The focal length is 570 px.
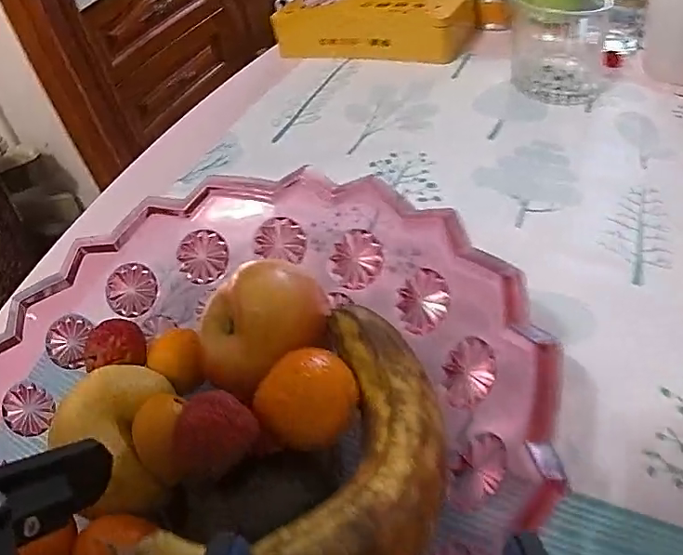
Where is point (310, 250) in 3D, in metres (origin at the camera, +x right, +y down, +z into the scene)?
(-0.015, -0.014, 0.286)

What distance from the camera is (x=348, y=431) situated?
20.3 centimetres

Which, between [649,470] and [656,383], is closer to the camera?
[649,470]

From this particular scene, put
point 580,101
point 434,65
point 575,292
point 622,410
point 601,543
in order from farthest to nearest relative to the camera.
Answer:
point 434,65 → point 580,101 → point 575,292 → point 622,410 → point 601,543

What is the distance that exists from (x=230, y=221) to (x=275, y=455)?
0.454 feet

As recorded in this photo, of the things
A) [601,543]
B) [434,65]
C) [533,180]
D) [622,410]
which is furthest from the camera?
[434,65]

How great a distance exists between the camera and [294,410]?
0.655ft

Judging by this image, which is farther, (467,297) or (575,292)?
(575,292)

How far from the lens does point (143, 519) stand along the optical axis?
201 mm

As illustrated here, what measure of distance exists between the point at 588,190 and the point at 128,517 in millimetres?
325

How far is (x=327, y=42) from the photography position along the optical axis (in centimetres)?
52.6

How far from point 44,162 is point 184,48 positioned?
17.92 inches

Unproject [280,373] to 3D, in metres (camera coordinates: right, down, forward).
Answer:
(-0.023, 0.035, 0.209)

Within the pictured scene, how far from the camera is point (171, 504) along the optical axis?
21.8 cm

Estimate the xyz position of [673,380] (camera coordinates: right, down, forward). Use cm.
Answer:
(16.5, 4.5, 24.5)

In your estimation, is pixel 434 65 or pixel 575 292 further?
pixel 434 65

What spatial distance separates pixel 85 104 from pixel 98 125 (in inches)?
2.31

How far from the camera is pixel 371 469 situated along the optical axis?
0.18 metres

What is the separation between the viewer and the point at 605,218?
12.89 inches

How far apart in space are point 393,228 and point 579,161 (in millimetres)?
186

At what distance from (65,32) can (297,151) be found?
872 millimetres

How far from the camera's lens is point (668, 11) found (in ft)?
1.31

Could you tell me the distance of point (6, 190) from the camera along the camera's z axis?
3.810ft
